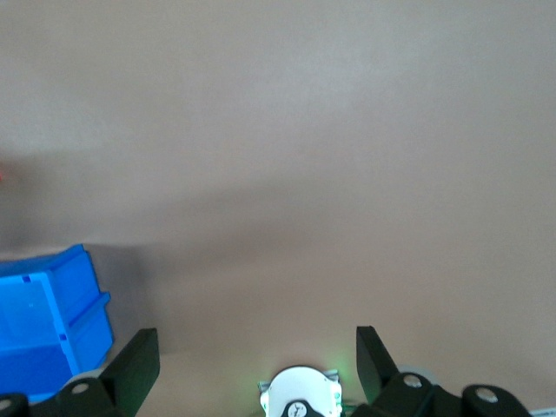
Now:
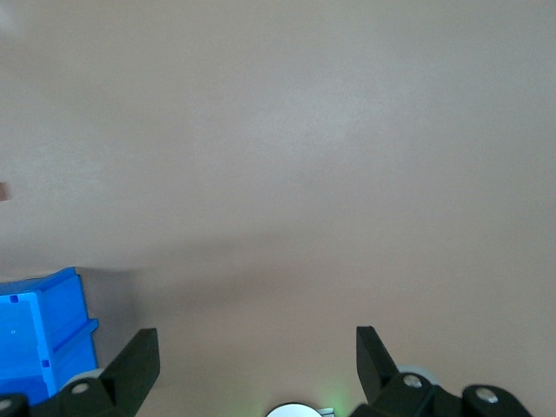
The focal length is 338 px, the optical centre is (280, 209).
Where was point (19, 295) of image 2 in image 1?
[31, 276]
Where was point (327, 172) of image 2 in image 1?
[331, 143]
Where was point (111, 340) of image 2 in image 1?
[124, 311]
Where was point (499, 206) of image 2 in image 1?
[508, 174]
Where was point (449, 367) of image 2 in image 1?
[450, 332]
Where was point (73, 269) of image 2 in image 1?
[81, 246]
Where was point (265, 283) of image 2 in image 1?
[270, 255]
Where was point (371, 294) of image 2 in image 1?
[374, 264]
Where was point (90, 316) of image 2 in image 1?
[102, 290]
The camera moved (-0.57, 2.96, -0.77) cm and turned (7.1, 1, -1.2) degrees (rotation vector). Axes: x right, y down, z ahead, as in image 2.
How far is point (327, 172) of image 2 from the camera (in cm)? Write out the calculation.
Same point in image 1: (331, 143)
Lens distortion: small
With the camera's turn undone = (331, 143) rotated by (-7.1, -1, 1.2) degrees = (325, 187)
Disparity in y = 187 − 172 = 15 px
Pixels from centre = 187 − 209 = -22 px
Depth = (focal length × move down − pixels from centre × move ahead) / disparity = (338 × 2.96 − (-22) × (-0.77)) / 15 = (1000.48 − 16.94) / 15 = 983.54 / 15 = 65.6 cm
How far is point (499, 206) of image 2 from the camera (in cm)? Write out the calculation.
Same point in image 1: (508, 174)
Lens distortion: small
With the camera's turn undone = (508, 174) rotated by (-7.1, -1, 1.2) degrees = (499, 221)
Disparity in y = 221 − 206 = 15 px
Pixels from centre = 221 − 209 = 12 px
Depth = (focal length × move down − pixels from centre × move ahead) / disparity = (338 × 2.96 − 12 × (-0.77)) / 15 = (1000.48 − (-9.24)) / 15 = 1009.72 / 15 = 67.3 cm
